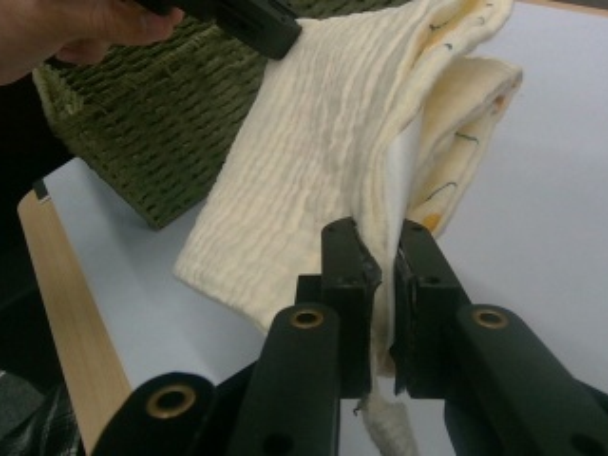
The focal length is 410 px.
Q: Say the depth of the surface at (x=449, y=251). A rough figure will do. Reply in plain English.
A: The estimated depth of the surface at (x=449, y=251) from the camera is 266 mm.
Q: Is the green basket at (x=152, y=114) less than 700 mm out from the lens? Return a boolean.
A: true
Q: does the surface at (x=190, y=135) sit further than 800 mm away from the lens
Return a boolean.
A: false
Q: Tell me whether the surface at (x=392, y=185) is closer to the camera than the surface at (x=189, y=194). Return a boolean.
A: true
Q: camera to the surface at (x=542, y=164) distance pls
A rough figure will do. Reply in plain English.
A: In this image, the depth of the surface at (x=542, y=164) is roughly 283 mm.
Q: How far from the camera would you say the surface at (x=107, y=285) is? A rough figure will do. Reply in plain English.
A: The depth of the surface at (x=107, y=285) is 353 mm.
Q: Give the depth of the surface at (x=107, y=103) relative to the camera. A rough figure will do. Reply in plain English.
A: The range from the camera to the surface at (x=107, y=103) is 290 mm.
